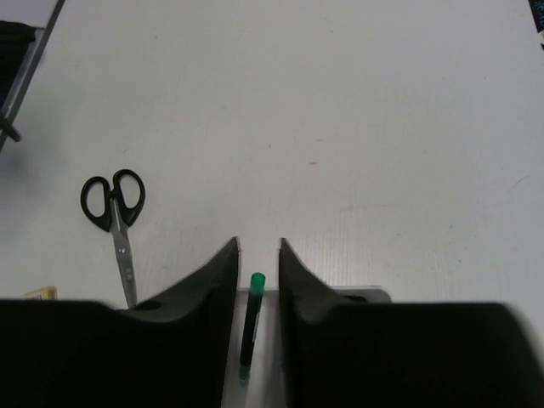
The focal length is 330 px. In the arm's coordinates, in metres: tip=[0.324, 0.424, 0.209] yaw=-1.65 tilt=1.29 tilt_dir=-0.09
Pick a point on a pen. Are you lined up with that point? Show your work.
Pen: at (257, 278)
Spot straight below the gripper: (255, 278)
Offset right in the image ≈ 0.001 m
Offset up in the image ≈ 0.000 m
Image right, in the arm's axes = (cos(yaw), sin(yaw)) = (cos(-1.65), sin(-1.65)) = (-0.079, -0.997)
Image up, in the arm's axes = (-sin(yaw), cos(yaw)) = (0.997, -0.079)
Move = offset right · image right + offset up · image up = 0.001 · (-0.079, -0.997) + 0.000 · (0.997, -0.079) = (0.000, -0.001) m
Target = tip + move = (0.324, 0.424) + (0.000, -0.001) = (0.324, 0.423) m
Length of the move = √(0.000² + (-0.001)²) = 0.001 m
Lined up (within 0.02 m)? 0.001 < 0.02, so yes
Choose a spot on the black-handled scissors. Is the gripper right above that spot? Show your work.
Black-handled scissors: at (117, 217)
Spot straight below the gripper: (255, 278)
Offset right in the image ≈ -0.142 m
Offset up in the image ≈ 0.079 m
Image right, in the arm's axes = (cos(yaw), sin(yaw)) = (cos(-1.65), sin(-1.65)) = (-0.079, -0.997)
Image up, in the arm's axes = (-sin(yaw), cos(yaw)) = (0.997, -0.079)
Move = offset right · image right + offset up · image up = -0.142 · (-0.079, -0.997) + 0.079 · (0.997, -0.079) = (0.090, 0.135) m
Target = tip + move = (0.324, 0.424) + (0.090, 0.135) = (0.414, 0.559) m
Length of the move = √(0.090² + 0.135²) = 0.162 m
Lined up (within 0.02 m)? 0.162 ≥ 0.02, so no
